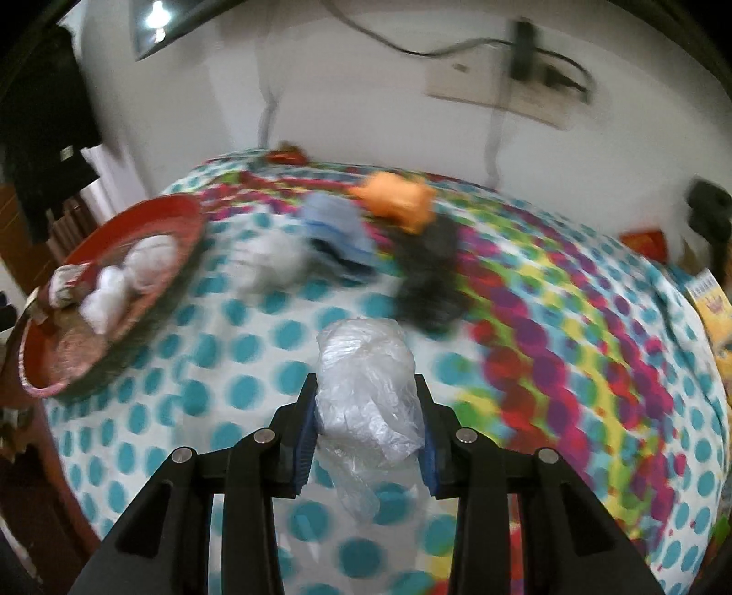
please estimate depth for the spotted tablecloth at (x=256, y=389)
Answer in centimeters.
16.5 centimetres.
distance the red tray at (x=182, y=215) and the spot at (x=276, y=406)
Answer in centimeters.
31.7 centimetres.
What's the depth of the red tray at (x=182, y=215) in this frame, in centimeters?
31.5 centimetres.
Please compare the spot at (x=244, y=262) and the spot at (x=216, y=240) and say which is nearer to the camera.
The spot at (x=244, y=262).
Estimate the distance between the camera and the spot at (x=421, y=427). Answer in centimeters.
8.6 centimetres.
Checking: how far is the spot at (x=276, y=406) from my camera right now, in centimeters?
15.8 centimetres.
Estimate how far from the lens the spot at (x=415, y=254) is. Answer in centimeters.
19.9 centimetres.
